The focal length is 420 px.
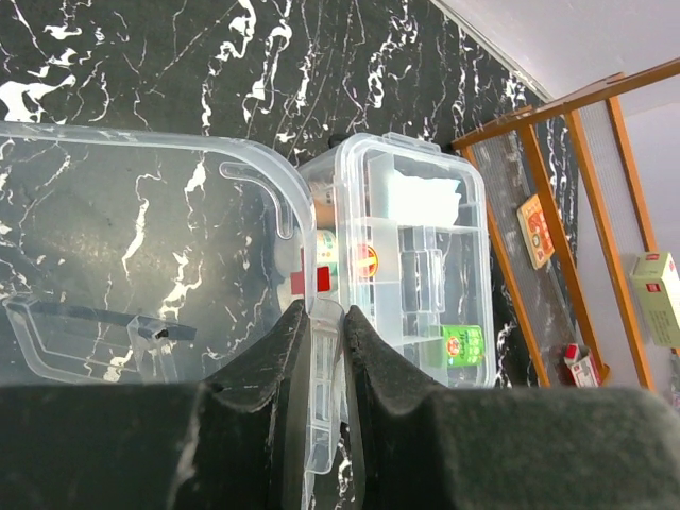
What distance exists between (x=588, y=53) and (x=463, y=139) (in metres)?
0.337

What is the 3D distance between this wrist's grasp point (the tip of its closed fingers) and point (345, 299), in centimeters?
13.3

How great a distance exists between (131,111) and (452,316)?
30.5cm

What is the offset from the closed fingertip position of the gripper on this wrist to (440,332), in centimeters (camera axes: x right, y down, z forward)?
(8.8, 4.0, 18.4)

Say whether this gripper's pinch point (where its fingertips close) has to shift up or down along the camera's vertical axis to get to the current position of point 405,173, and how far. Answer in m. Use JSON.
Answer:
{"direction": "up", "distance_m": 0.086}

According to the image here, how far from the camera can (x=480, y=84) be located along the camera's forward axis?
0.626 m

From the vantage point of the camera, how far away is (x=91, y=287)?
11.61 inches

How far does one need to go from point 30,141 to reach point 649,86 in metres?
0.924

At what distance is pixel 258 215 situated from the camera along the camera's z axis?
14.95 inches

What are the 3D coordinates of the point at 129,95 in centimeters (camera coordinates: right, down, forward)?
(-15.8, -12.6, 32.0)

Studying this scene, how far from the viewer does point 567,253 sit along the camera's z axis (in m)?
0.688

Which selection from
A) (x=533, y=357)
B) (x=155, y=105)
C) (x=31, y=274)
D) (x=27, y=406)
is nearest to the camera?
(x=27, y=406)

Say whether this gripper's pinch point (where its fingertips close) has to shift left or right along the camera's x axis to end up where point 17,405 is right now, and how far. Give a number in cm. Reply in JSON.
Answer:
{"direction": "left", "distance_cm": 2.3}

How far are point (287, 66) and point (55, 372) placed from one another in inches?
13.08

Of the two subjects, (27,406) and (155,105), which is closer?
(27,406)

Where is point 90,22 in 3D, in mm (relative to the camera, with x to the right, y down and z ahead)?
(-181, -176, 308)

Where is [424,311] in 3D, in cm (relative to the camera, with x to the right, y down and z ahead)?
(7.2, 4.2, 32.6)

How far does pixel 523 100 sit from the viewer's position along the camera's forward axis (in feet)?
2.316

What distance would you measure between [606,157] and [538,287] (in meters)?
0.247

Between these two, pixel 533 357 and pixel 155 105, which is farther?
pixel 533 357

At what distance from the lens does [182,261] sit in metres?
0.335

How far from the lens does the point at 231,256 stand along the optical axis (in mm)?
361

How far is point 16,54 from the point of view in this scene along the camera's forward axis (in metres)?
0.278

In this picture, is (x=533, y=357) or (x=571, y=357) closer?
(x=533, y=357)

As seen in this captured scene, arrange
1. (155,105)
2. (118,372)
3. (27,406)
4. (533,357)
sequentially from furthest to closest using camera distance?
(533,357) → (155,105) → (118,372) → (27,406)

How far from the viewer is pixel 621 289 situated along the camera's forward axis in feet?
1.578

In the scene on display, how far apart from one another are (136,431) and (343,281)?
255mm
